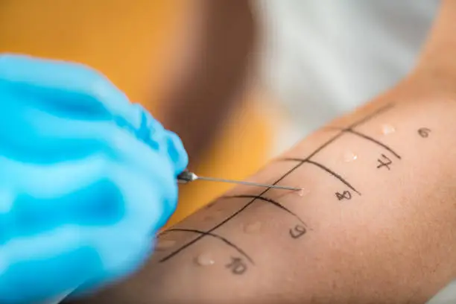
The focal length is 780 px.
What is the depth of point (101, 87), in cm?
20.8
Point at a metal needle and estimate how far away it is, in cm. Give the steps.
Location: (194, 176)
Edge pixels: (177, 176), (301, 188)
Size in the image = sqrt((301 - 177)^2 + (188 - 176)^2) = 125 px
Actual size ≈ 3.7 cm
Distance from the camera = focal length * actual size / size in the image = 780 * 3.7 / 125 = 23.1 cm
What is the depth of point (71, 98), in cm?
20.8
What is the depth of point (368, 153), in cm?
24.8
